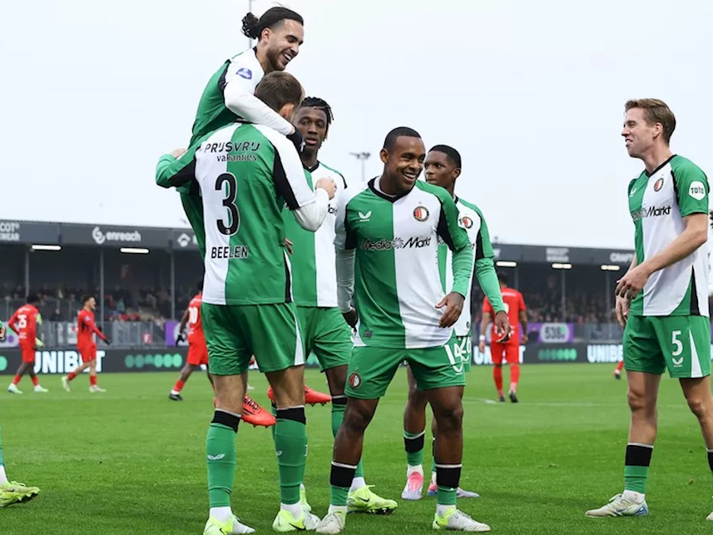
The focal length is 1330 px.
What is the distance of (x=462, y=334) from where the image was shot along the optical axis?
27.4ft

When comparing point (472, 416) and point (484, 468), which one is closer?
point (484, 468)

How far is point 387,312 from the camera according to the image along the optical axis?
7.15 metres

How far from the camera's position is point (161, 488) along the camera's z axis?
29.4 feet

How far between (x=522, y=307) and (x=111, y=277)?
32.4 metres

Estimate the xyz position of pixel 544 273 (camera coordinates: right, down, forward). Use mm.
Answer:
(9536, 297, 67831)

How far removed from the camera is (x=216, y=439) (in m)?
6.86

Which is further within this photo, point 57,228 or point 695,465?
point 57,228

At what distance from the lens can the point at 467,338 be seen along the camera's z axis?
27.6 ft

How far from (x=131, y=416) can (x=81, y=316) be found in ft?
31.7

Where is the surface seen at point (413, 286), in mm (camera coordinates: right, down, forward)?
(303, 103, 7153)

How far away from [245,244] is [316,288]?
1.07 metres

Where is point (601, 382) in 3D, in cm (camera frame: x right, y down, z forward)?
(544, 256, 2973)

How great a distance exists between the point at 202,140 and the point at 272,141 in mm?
444

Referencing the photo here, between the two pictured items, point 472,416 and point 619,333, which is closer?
point 472,416

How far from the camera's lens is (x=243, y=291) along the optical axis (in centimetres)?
675

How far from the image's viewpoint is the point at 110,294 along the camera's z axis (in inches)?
2075

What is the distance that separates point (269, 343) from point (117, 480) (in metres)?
3.20

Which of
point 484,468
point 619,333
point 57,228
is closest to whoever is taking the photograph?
point 484,468

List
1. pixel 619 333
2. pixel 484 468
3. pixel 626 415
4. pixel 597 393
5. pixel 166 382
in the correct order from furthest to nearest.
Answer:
pixel 619 333, pixel 166 382, pixel 597 393, pixel 626 415, pixel 484 468

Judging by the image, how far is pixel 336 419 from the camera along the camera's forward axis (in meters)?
8.56

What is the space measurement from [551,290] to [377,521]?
61.7 meters

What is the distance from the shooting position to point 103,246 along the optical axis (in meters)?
48.0
